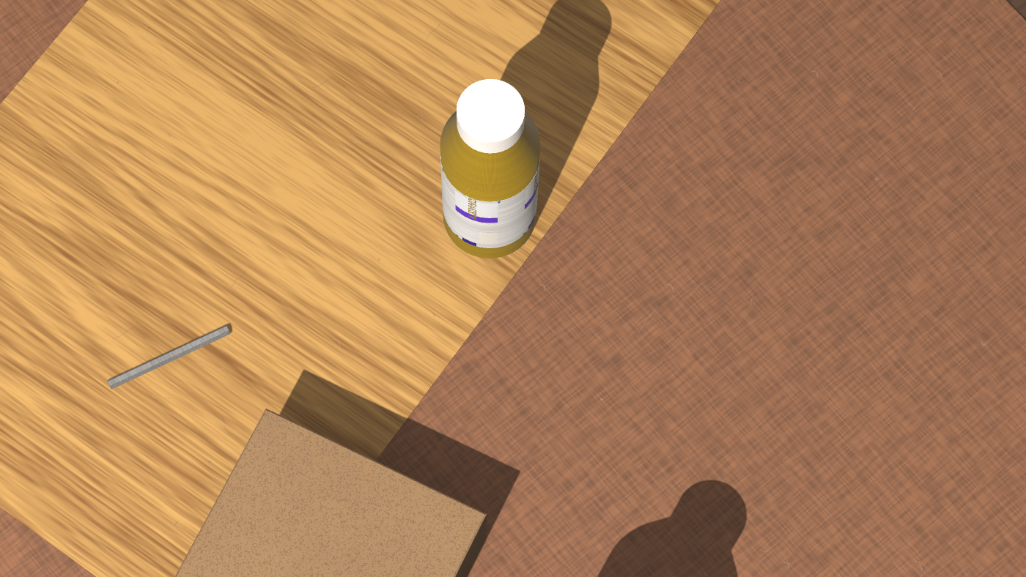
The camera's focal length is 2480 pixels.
[request] Find the depth of the bottle at (x=489, y=170). Report lengths in inches. No need to be exact. Number only.
[reply] 43
[request] Distance from the bottle at (x=489, y=170) to the spot at (x=566, y=250) (inches)? No need to be exact. Number only.
[reply] 4
[request] From where this photo was taken, how far away is the spot at (x=337, y=528) (inches)? No need to be exact. Number only.
[reply] 44
[request] What's the distance to the spot at (x=445, y=160) from the camera position (inches)? No need to be exact. Number only.
[reply] 44
[request] Estimate depth: the spot at (x=846, y=298). Report lengths in inches. No need to be exact. Number only.
[reply] 47
